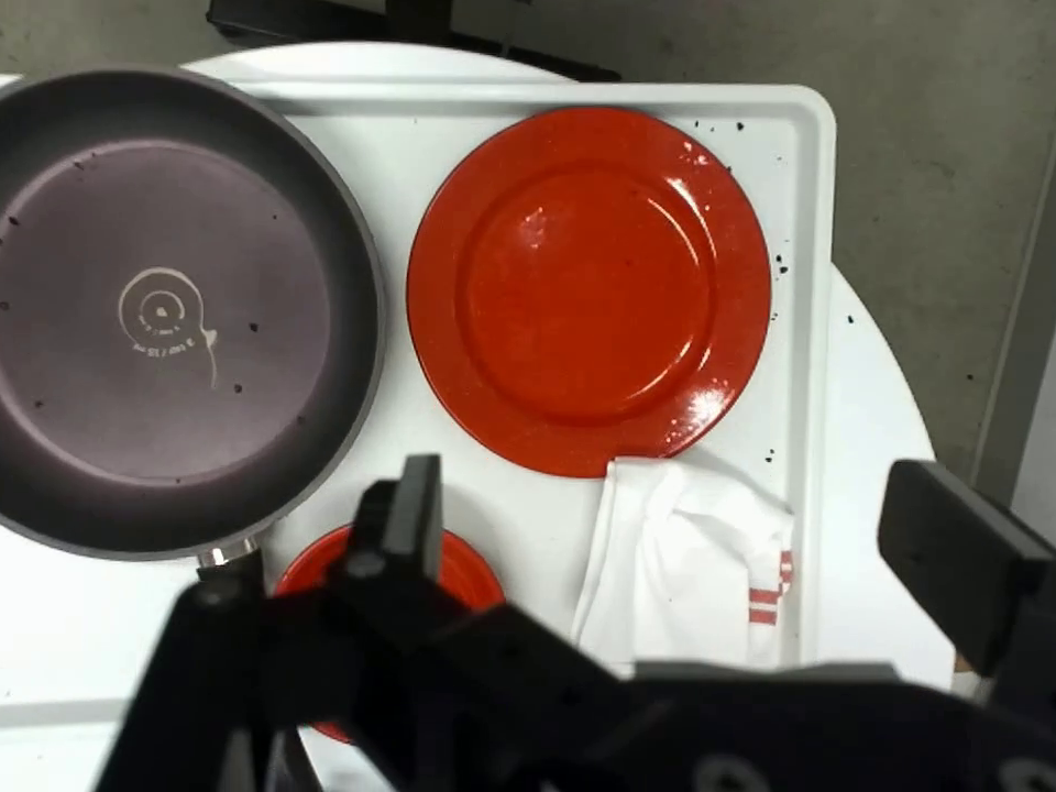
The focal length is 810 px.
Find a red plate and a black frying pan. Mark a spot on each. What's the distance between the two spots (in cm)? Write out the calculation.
Red plate: pixel (589, 290), depth ≈ 57.0 cm
Black frying pan: pixel (154, 308), depth ≈ 55.3 cm
Difference across the image ≈ 30.0 cm
Depth difference = 57.0 - 55.3 = 1.7 cm
Total distance = sqrt(difference across the image^2 + depth difference^2) = sqrt(30.0^2 + 1.7^2) = 30.0 cm
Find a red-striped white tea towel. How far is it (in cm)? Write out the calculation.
Location: (693, 567)
Opposite edges: (591, 555), (790, 583)
Size in the image = sqrt((790 - 591)^2 + (583 - 555)^2) = 201 px
Real size ≈ 15.4 cm
Depth = focal length * real size / size in the image = 810 * 15.4 / 201 = 62.1 cm
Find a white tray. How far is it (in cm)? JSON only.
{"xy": [45, 644], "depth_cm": 58.1}
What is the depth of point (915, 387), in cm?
141.5
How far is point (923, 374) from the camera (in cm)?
141.2
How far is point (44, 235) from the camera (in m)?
0.54
